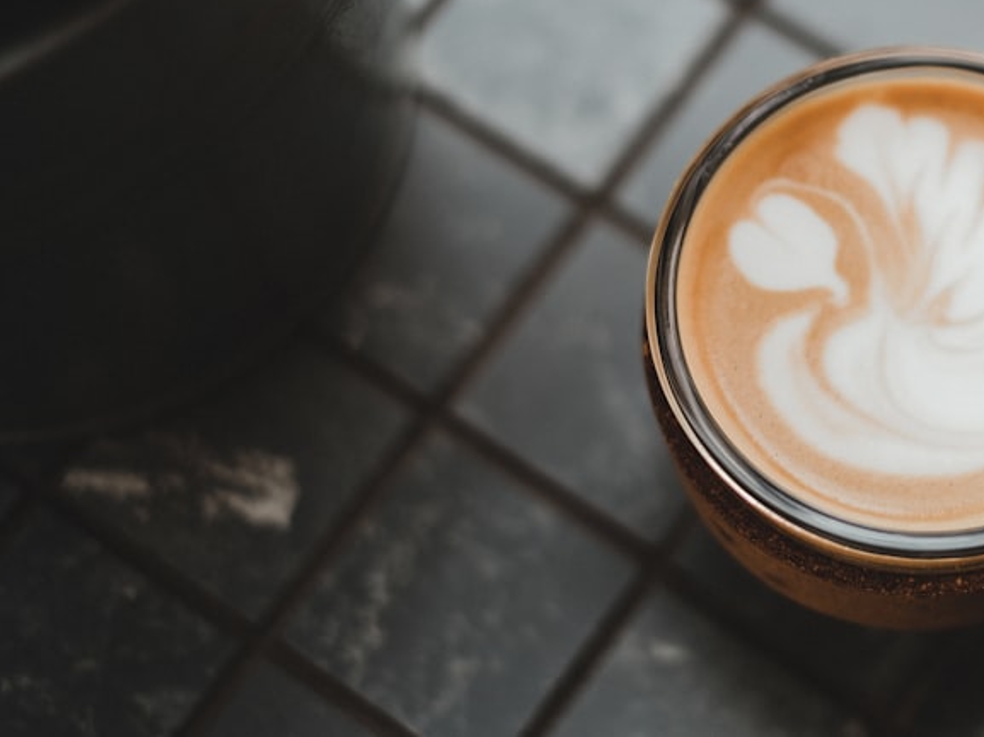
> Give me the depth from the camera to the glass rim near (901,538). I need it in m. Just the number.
0.383
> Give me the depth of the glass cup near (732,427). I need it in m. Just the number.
0.397
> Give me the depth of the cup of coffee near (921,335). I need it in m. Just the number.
0.405
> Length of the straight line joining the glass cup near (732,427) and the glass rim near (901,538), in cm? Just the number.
3.3
